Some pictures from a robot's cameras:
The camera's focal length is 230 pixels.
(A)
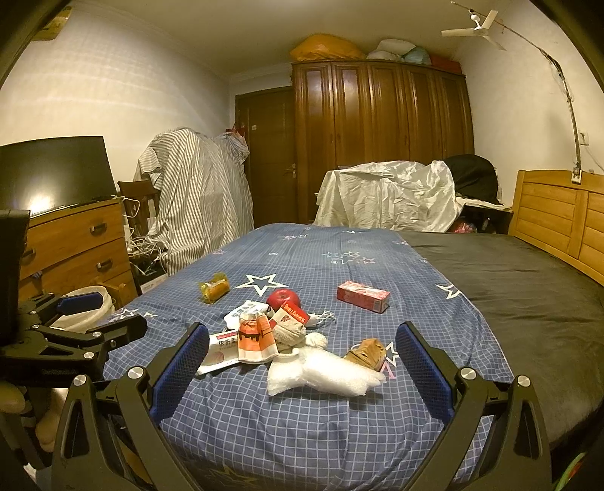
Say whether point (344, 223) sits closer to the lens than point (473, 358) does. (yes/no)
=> No
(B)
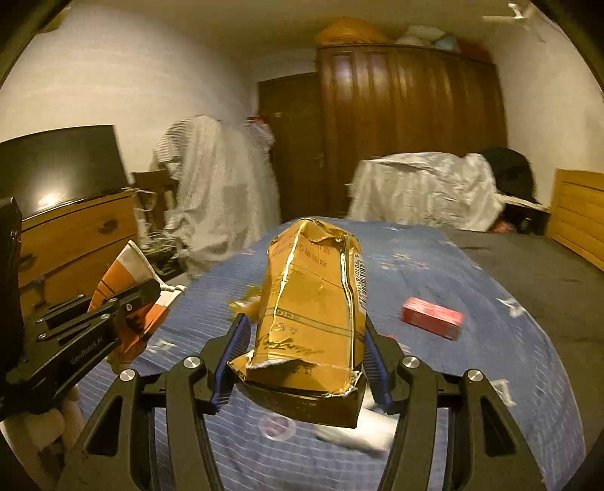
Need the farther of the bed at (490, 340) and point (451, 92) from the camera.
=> Point (451, 92)
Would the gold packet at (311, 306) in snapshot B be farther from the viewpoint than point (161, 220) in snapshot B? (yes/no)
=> No
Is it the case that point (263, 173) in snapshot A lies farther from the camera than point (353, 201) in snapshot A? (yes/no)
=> Yes
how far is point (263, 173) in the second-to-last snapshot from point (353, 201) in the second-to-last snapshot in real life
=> 1.54 m
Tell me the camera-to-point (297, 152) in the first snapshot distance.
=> 2.16 m
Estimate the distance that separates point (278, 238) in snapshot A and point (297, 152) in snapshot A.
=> 1.37 m
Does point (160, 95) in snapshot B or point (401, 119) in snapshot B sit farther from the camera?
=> Point (401, 119) in snapshot B
